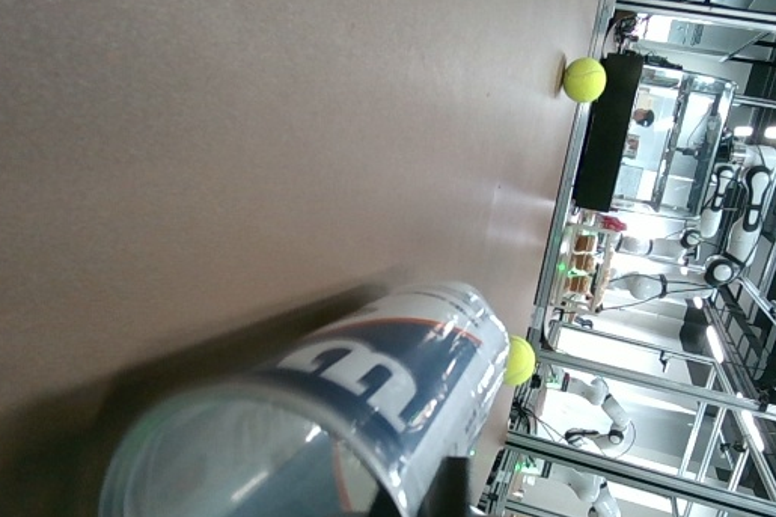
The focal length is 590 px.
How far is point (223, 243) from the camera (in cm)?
16.6
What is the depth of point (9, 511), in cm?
11.7
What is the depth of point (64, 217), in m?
0.114
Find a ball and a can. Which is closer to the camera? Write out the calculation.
Ball: at (585, 77), depth ≈ 88.7 cm
Can: at (290, 443), depth ≈ 19.3 cm
Depths: 19.3 < 88.7
Closer: can
